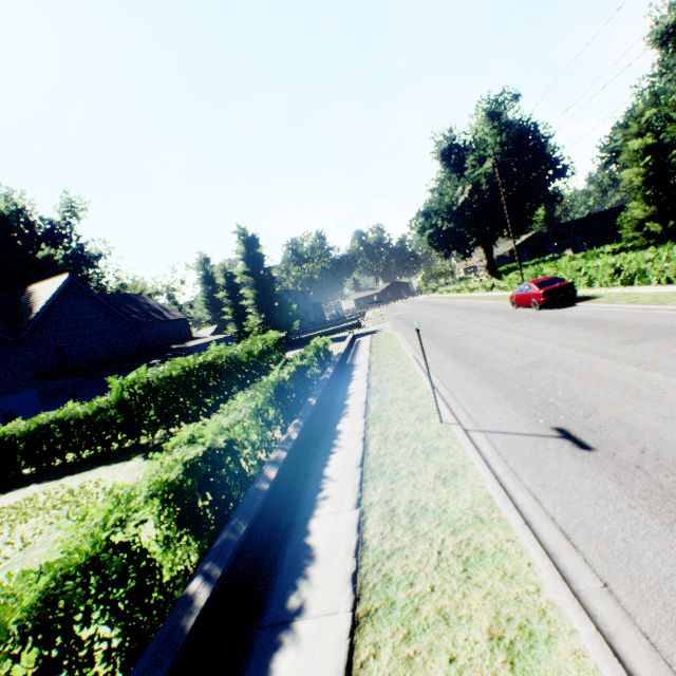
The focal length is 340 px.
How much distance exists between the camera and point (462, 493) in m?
4.96

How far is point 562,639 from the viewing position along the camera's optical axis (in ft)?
9.11

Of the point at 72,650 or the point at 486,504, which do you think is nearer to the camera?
the point at 72,650

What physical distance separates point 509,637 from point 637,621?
1.07 metres

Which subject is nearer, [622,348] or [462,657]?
[462,657]

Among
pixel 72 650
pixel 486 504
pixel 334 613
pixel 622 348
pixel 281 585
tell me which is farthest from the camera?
pixel 622 348

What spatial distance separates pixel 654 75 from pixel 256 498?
213 ft

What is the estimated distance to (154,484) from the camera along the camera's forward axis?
4.08 metres

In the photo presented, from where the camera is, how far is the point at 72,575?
2.96 m

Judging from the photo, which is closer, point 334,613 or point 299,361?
point 334,613

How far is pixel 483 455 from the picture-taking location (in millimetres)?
6023

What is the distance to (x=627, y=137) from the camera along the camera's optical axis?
29.2m

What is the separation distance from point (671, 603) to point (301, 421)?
6.45 meters

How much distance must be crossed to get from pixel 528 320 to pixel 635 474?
13.9 meters

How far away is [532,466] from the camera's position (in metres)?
5.32

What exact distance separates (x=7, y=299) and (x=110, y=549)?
32518mm

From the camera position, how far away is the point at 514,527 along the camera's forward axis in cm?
407

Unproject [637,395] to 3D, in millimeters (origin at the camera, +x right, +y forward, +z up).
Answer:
(5817, 6566, -1118)

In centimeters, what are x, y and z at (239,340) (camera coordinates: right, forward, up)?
(-1756, 6009, -47)

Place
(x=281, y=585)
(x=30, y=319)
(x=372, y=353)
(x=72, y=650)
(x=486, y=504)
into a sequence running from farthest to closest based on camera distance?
(x=30, y=319), (x=372, y=353), (x=486, y=504), (x=281, y=585), (x=72, y=650)

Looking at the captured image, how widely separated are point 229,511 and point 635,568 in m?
5.38

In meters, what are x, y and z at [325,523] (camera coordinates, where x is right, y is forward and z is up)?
(-0.19, 5.18, -2.84)

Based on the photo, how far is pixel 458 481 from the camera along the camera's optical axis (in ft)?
17.3
